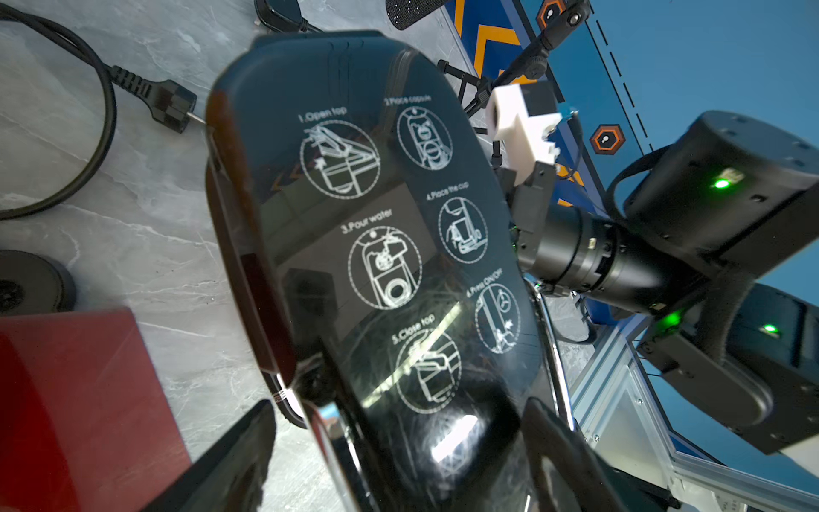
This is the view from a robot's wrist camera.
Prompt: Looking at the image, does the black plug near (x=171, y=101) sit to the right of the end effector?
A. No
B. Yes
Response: A.

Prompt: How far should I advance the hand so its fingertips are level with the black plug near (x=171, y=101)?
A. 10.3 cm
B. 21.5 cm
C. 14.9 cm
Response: B.

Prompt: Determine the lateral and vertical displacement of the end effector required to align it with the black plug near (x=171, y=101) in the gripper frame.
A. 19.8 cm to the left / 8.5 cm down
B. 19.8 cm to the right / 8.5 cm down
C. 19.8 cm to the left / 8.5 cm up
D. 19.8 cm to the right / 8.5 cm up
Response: C.

